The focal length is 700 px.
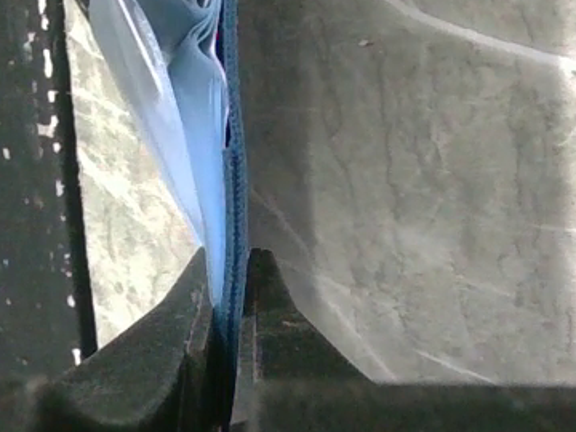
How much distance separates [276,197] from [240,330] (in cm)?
9.6

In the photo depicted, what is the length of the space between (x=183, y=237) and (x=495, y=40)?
4.28 inches

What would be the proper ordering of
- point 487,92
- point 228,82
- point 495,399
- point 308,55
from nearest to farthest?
1. point 495,399
2. point 228,82
3. point 487,92
4. point 308,55

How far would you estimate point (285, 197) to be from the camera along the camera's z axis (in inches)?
7.51

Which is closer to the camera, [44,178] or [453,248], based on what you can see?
[453,248]

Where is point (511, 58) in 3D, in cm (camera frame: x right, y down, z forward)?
(4.9, -3.5, 15.2)

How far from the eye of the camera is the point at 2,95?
24.6cm

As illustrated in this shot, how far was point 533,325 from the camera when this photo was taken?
0.530ft

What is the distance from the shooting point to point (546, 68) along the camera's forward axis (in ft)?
0.488

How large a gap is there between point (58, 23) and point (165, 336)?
0.165 m

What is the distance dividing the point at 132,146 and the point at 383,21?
0.301 feet

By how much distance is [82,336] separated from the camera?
9.79 inches

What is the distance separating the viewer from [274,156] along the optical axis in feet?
0.623

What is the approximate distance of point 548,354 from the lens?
6.35 inches

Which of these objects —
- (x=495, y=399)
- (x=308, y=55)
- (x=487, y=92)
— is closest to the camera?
(x=495, y=399)

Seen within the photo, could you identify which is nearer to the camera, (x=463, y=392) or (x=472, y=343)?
(x=463, y=392)

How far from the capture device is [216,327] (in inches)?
4.00

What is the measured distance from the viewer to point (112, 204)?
0.744 feet

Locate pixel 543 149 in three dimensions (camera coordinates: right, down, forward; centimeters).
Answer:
(5.5, -1.5, 15.2)

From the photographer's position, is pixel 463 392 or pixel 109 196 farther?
pixel 109 196

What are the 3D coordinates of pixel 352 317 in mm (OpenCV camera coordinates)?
(17, 27, 187)

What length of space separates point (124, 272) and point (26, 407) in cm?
20.3

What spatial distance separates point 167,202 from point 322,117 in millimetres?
61
